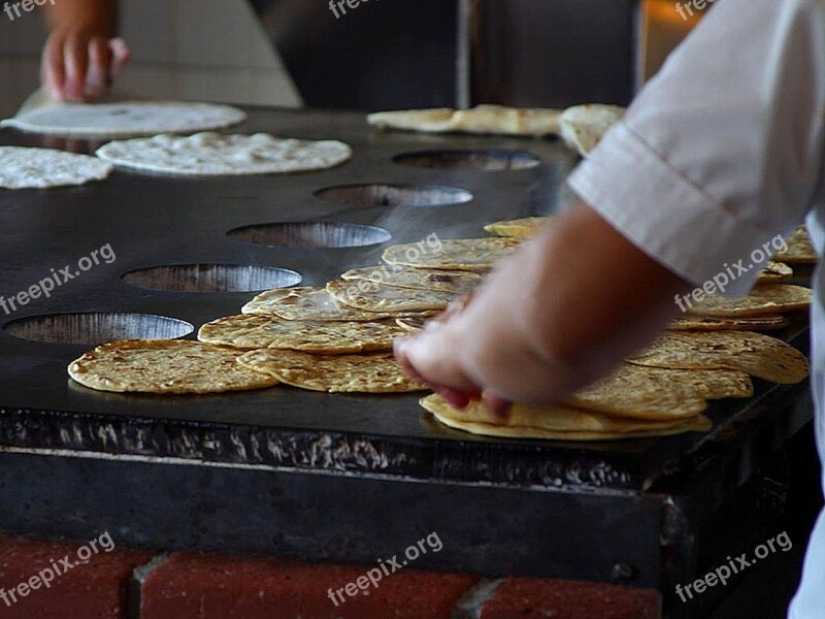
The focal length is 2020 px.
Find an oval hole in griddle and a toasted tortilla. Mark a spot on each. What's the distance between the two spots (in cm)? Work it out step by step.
Oval hole in griddle: at (211, 279), depth ~ 178.5 cm
Toasted tortilla: at (165, 368), depth ~ 139.1 cm
Difference in the image plane ~ 6.8 cm
Depth difference = 178.5 - 139.1 = 39.4 cm
Total distance = sqrt(difference in the image plane**2 + depth difference**2) = sqrt(6.8**2 + 39.4**2) = 40.0 cm
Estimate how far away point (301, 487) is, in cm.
126.4
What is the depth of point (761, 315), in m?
1.59
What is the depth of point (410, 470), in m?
1.25
